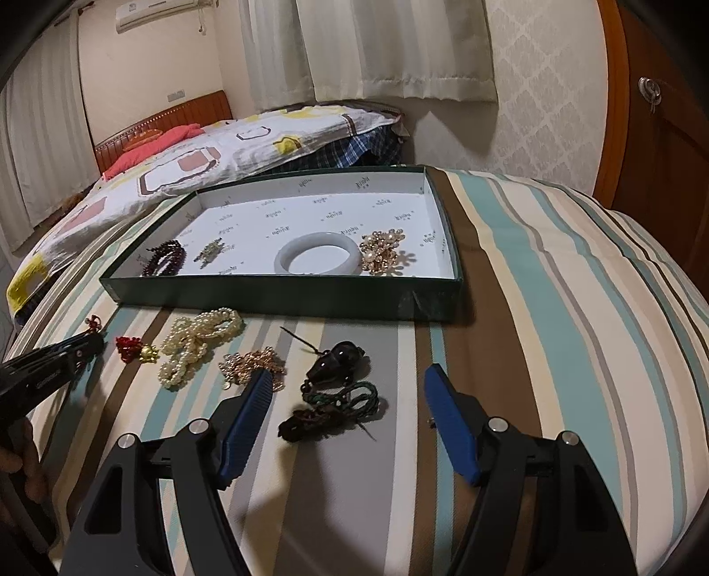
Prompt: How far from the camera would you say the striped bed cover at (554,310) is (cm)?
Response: It's roughly 15.5 cm from the lens.

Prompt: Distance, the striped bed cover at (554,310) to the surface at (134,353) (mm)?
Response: Roughly 320 mm.

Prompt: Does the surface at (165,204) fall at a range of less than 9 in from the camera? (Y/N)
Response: N

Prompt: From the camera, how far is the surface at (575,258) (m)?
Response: About 0.195 m.

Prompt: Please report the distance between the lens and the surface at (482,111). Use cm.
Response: Its depth is about 59.6 cm.

